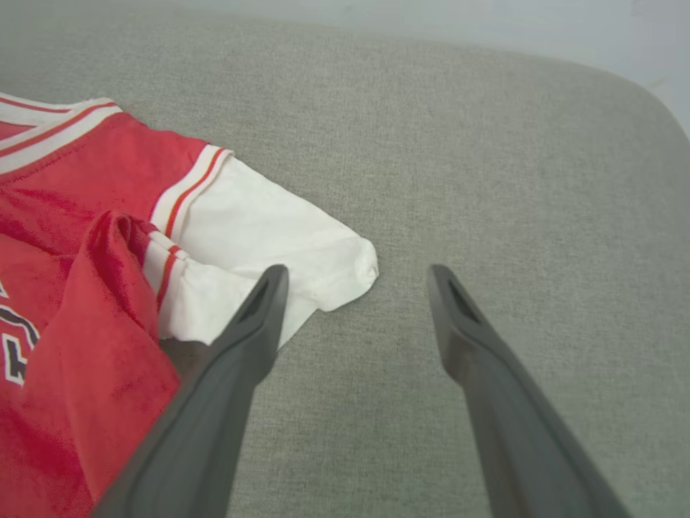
Looking through the camera, point (254, 344) is about 8.2cm away.
Looking through the camera, point (250, 367) is about 8.0cm away.
Looking through the camera, point (140, 85) is about 24.5cm away.
Looking through the camera, point (578, 296) is about 20.7cm away.
